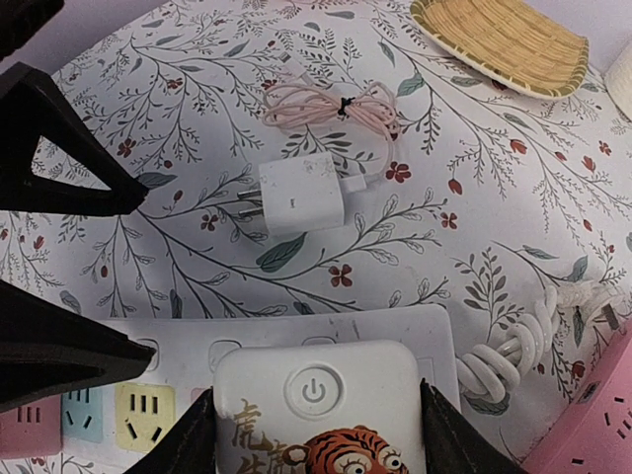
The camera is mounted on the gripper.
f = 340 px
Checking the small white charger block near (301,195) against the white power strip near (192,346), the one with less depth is the white power strip.
